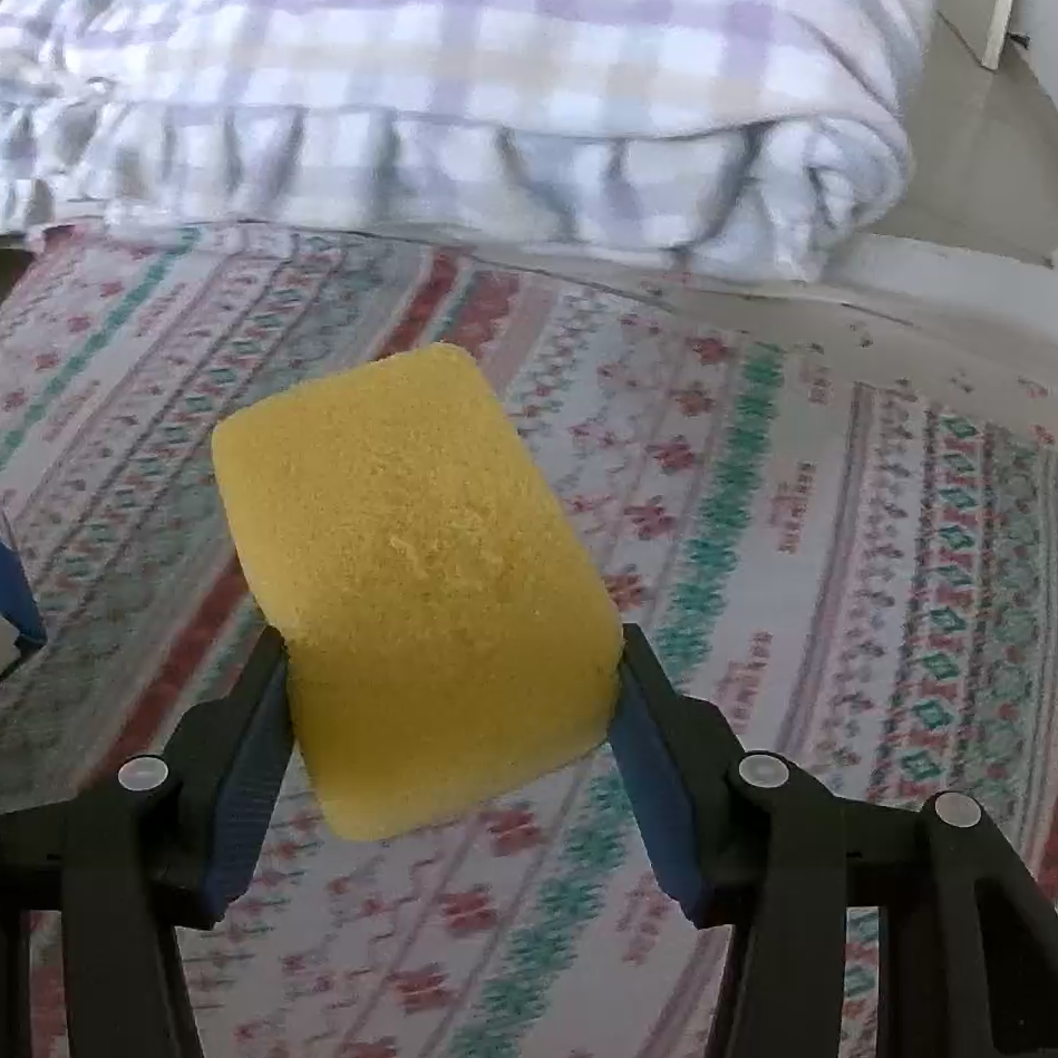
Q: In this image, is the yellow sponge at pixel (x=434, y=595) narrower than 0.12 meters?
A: Yes
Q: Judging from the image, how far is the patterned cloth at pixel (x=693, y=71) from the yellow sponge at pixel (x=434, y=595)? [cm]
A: 19.7 centimeters
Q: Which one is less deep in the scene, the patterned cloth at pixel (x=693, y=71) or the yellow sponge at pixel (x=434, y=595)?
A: The yellow sponge
